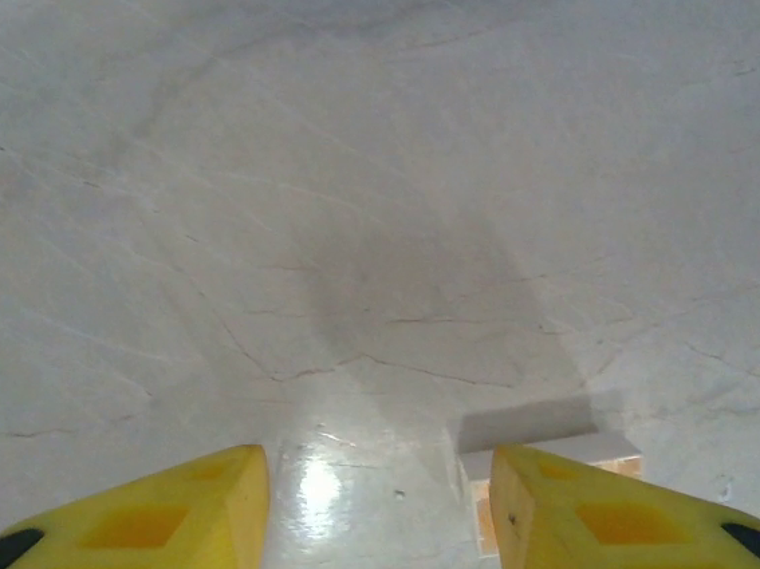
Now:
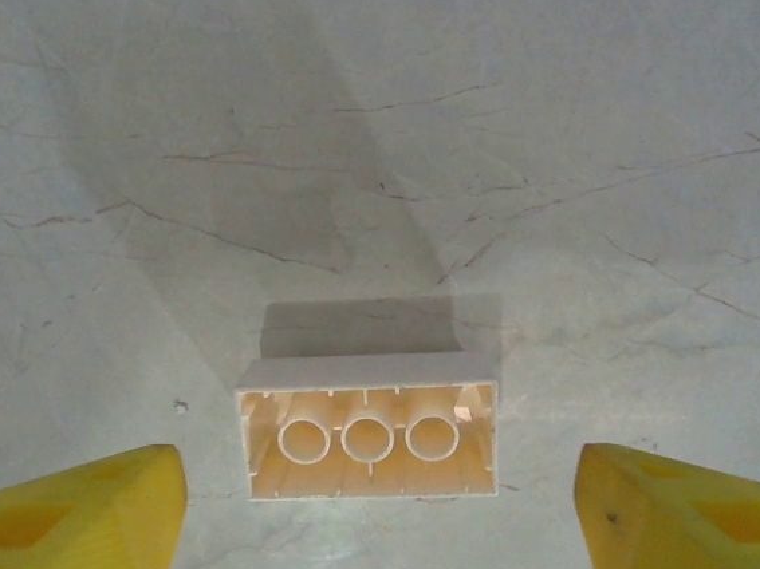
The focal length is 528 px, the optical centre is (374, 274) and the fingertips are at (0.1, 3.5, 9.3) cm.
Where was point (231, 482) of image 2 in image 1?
[436, 546]
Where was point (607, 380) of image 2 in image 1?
[695, 438]
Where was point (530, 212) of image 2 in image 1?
[638, 333]
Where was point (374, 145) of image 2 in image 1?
[534, 301]
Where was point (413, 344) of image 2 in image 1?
[563, 430]
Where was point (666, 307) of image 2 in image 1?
[730, 385]
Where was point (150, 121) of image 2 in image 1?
[379, 298]
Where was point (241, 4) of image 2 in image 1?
[443, 219]
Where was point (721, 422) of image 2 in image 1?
out of view
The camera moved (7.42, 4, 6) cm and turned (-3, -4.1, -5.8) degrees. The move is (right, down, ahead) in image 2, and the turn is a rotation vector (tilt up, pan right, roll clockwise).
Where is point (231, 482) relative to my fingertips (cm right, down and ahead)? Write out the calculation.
Match in image 1: (436, 546)
Lens distortion: small
Corrected for the turn = (436, 546) rotated by (3, 4.1, 5.8) degrees = (446, 521)
Parallax in x = 446 - 231 = 215 px
Pixels from centre = 446 - 374 = 72 px
Depth = (focal length * move right - pixels from centre * move ahead) / parallax = (528 * 7.42 - 72 * 6) / 215 = (3917.76 - 432) / 215 = 3485.76 / 215 = 16.2 cm
Right of the camera = (x - centre x) * depth / focal length = (231 - 374) * 16.2 / 528 = -4.4 cm
Down from the camera = (y - centre y) * depth / focal length = (482 - 274) * 16.2 / 528 = 6.4 cm
Offset = (right, down, depth) - fingertips = (-4.4, 6.4, 16.2) - (0.1, 3.5, 9.3) = (-4.5, 2.9, 6.9) cm
Between the fingers? no
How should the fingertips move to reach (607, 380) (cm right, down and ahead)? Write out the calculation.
Match in image 1: (695, 438)
Lens distortion: small
Corrected for the turn = (695, 438) rotated by (3, 4.1, 5.8) degrees = (725, 449)
Parallax in x = 725 - 607 = 118 px
Pixels from centre = 725 - 374 = 351 px
Depth = (focal length * move right - pixels from centre * move ahead) / parallax = (528 * 7.42 - 351 * 6) / 118 = (3917.76 - 2106) / 118 = 1811.76 / 118 = 15.4 cm
Right of the camera = (x - centre x) * depth / focal length = (607 - 374) * 15.4 / 528 = 6.8 cm
Down from the camera = (y - centre y) * depth / focal length = (380 - 274) * 15.4 / 528 = 3.1 cm
Offset = (right, down, depth) - fingertips = (6.8, 3.1, 15.4) - (0.1, 3.5, 9.3) = (6.7, -0.4, 6.1) cm
Between the fingers? no
